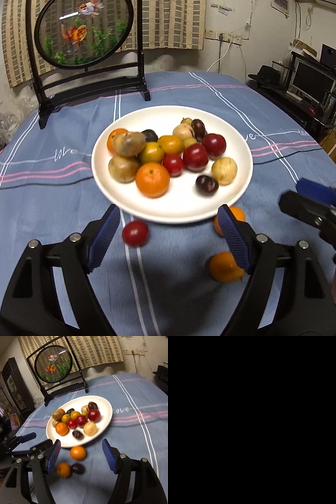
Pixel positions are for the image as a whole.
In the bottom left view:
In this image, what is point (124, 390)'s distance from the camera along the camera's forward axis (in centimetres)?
33.9

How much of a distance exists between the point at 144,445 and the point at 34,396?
73.40 inches

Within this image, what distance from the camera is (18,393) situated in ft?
3.832

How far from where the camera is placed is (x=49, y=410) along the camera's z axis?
44.9 cm

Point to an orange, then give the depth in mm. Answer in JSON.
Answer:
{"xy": [78, 452], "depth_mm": 173}

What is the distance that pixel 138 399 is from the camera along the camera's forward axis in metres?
0.258

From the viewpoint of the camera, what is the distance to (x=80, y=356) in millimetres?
803

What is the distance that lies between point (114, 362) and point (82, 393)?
0.699 m

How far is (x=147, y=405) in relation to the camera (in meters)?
0.220

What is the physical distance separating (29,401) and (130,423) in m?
1.736

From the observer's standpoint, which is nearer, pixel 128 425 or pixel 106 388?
pixel 128 425

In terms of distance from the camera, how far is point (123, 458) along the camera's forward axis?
6.9 cm

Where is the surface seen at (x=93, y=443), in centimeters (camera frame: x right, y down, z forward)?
(2.7, 6.4, 21.0)

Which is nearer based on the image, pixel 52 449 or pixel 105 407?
pixel 52 449

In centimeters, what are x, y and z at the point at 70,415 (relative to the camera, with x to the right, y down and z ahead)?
(-4.7, -1.5, 28.5)

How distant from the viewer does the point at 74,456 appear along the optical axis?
0.568 ft

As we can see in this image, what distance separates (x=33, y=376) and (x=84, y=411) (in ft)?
4.524

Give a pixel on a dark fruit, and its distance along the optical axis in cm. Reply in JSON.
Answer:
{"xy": [78, 468], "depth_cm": 15.0}

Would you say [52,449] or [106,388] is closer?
[52,449]
